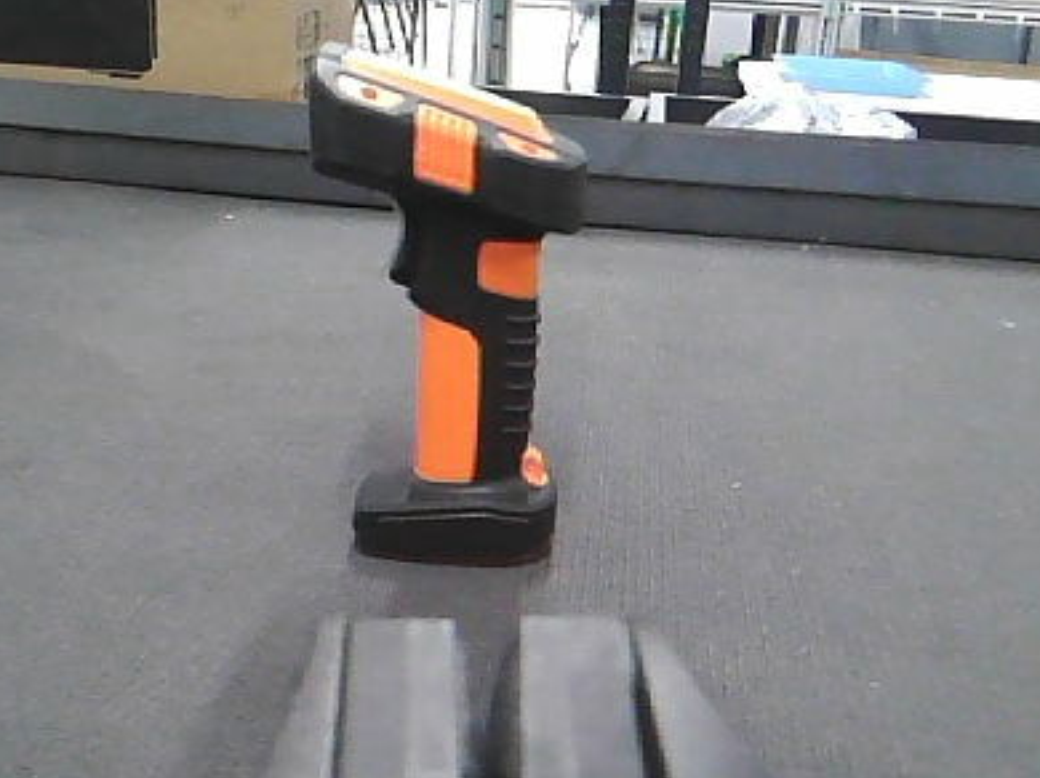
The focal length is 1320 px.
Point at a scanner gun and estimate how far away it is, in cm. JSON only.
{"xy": [454, 310], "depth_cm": 47.2}
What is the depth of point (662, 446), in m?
0.62
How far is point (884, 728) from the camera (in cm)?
41.1
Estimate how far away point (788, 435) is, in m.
0.64
